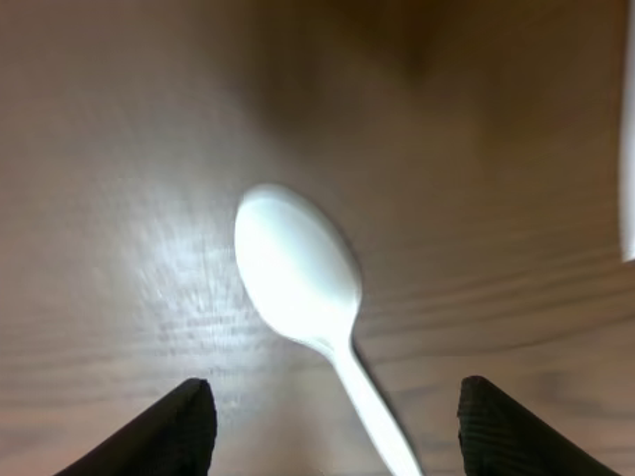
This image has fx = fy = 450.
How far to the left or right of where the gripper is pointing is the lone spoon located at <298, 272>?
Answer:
Left by 1.1 cm.
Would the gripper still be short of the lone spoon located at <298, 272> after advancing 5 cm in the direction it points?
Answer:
Yes.
